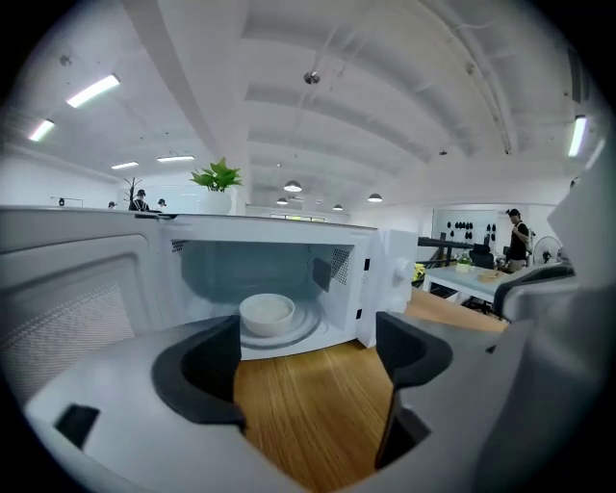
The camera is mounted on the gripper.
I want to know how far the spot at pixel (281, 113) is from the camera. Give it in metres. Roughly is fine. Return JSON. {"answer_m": 2.5}
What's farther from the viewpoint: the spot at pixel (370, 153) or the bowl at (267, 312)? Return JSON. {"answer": "spot at pixel (370, 153)"}
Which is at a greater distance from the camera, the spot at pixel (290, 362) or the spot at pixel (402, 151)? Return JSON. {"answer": "spot at pixel (402, 151)"}
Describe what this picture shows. A wide-angle view from a gripper shows an open white microwave with a white bowl inside, set on a wooden surface in a large, bright room with a plant above and people in the background.
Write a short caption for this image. Gripper facing an open microwave
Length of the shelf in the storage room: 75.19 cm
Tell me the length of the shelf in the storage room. The shelf in the storage room is 75.19 cm long.
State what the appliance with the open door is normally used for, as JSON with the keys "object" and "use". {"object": "microwave", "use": "heating or cooking food"}
